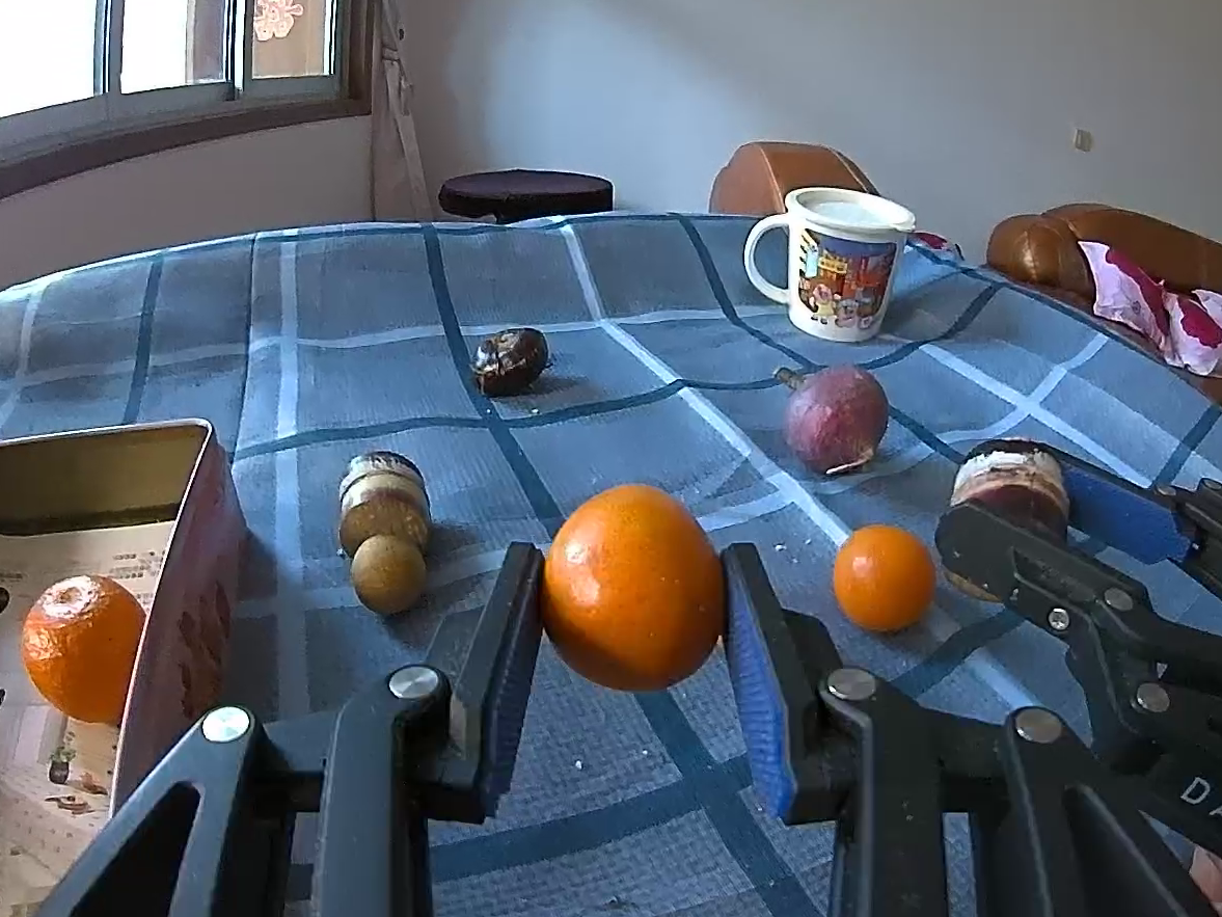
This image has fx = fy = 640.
Suppose the cartoon mug at x=846, y=240 gets towed away from the stool at x=517, y=193. Which side of the cartoon mug at x=846, y=240 is at the back, left or right?
left
If the stool at x=517, y=193 and the cartoon mug at x=846, y=240 traded places, would the cartoon mug at x=846, y=240 end up to the left or right of the stool at x=517, y=193?
left
If the only one of the stool at x=517, y=193 and the cartoon mug at x=846, y=240 left unmoved is the one nearest the lens, is the cartoon mug at x=846, y=240 left unmoved?
yes
If two balls were rolled at equal speed straight from the camera, one to the cartoon mug at x=846, y=240 and one to the stool at x=517, y=193, which object would be hit first, the stool at x=517, y=193 or the cartoon mug at x=846, y=240?
the cartoon mug
